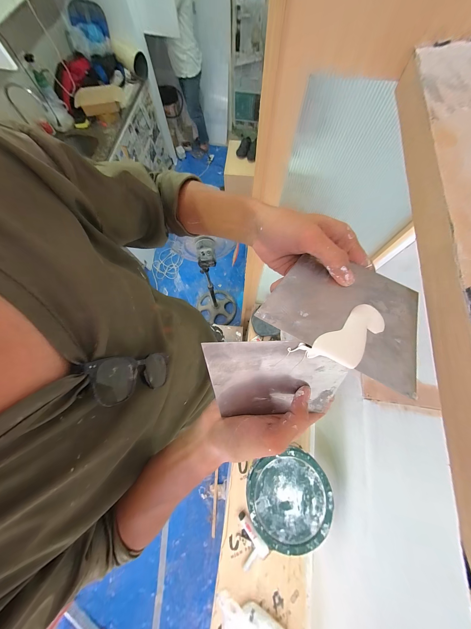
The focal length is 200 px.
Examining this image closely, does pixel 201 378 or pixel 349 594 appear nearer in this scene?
pixel 201 378

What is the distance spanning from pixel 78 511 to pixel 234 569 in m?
1.25

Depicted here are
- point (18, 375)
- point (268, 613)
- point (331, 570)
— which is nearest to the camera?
point (18, 375)

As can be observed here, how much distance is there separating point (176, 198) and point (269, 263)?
187 mm

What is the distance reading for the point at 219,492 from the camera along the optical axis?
5.728ft

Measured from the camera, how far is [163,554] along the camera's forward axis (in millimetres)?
1618

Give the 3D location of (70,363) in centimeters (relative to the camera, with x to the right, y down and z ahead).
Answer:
(-13.8, 4.1, 16.9)

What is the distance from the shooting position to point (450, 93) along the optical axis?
0.783 ft

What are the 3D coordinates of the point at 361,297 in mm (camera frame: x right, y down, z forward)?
(117, -16, 188)

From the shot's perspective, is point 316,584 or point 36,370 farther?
point 316,584

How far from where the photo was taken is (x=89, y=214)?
212 millimetres

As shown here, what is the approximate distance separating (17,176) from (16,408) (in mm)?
174

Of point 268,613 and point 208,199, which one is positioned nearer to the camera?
point 208,199

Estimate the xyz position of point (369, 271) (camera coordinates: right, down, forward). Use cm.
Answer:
(13.2, -4.2, 19.8)

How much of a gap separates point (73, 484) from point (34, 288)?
161mm

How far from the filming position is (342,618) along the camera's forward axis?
887mm

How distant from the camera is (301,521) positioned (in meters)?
0.72

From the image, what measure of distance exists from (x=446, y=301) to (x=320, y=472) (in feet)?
2.78

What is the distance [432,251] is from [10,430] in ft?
1.24

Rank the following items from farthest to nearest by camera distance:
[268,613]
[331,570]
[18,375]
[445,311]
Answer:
[331,570]
[268,613]
[445,311]
[18,375]

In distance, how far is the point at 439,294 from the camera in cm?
18.6

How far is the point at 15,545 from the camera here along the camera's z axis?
0.13m

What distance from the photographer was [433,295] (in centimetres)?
19.1
